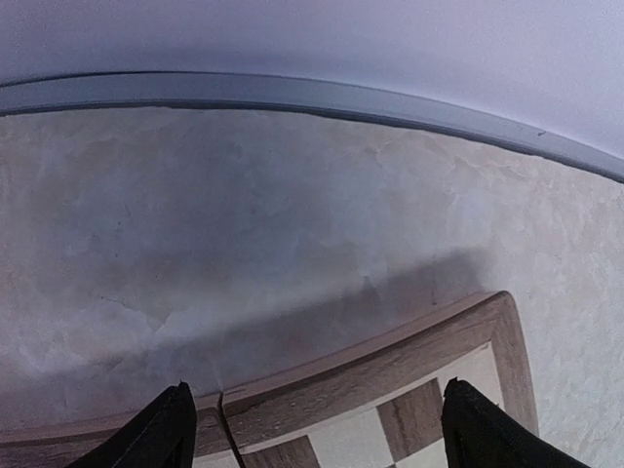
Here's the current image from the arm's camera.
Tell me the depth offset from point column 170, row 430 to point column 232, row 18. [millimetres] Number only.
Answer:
59
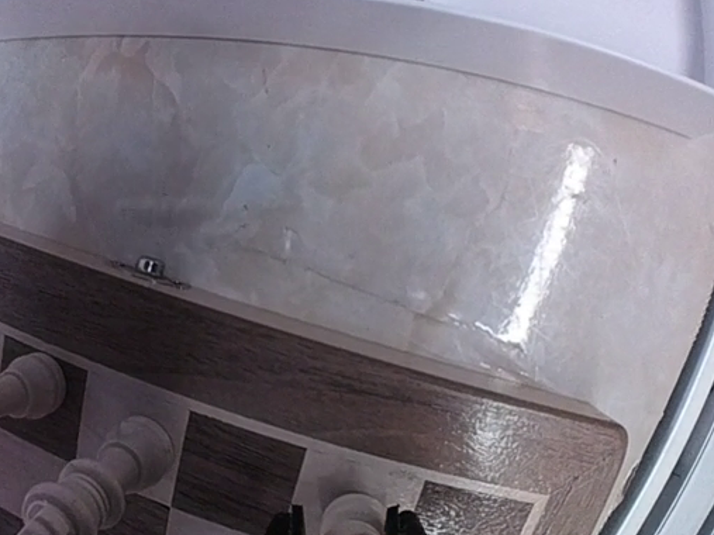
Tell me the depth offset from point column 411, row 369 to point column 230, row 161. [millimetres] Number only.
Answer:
22
